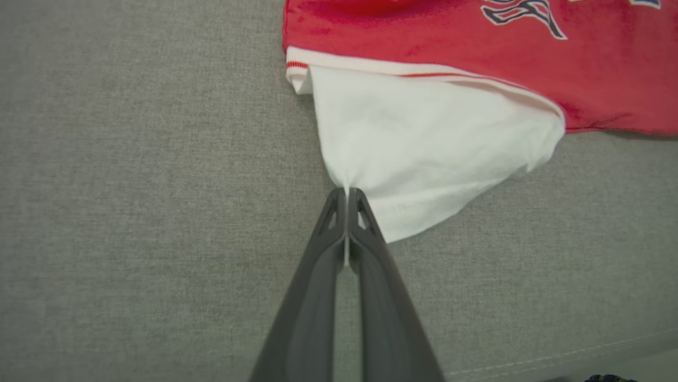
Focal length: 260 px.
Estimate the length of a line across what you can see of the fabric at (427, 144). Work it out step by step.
True size: about 7.9 cm
Opposite edges: (417, 233), (435, 81)
Apparent size = sqrt((435 - 417)^2 + (233 - 81)^2) = 153 px
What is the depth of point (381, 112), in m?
0.119
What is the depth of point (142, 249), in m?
0.112
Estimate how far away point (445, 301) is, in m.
0.128
